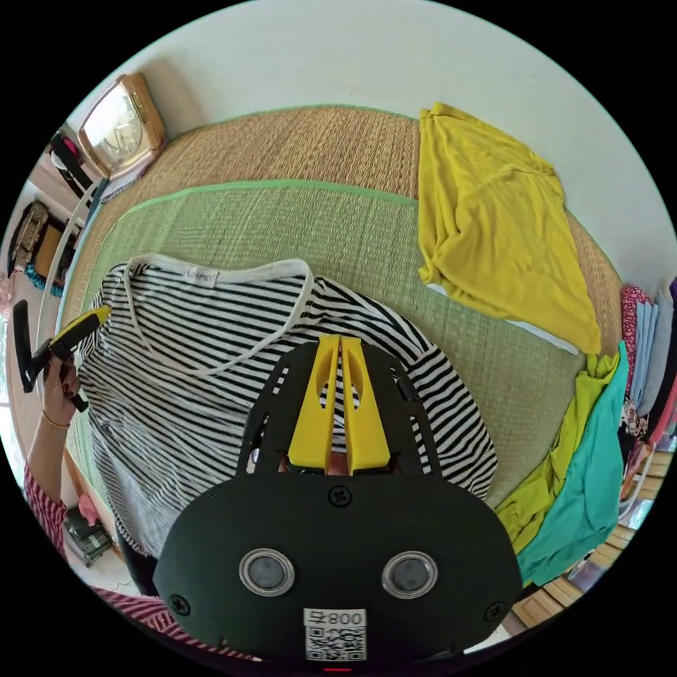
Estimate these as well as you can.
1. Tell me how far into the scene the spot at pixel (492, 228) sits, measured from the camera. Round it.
approx. 15 cm
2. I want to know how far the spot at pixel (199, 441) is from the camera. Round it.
approx. 18 cm
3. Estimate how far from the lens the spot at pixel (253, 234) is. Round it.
approx. 20 cm
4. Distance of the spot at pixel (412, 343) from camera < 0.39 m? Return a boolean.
true
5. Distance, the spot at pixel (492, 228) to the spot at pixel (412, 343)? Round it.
approx. 15 cm
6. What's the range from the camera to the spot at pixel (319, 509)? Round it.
approx. 4 cm
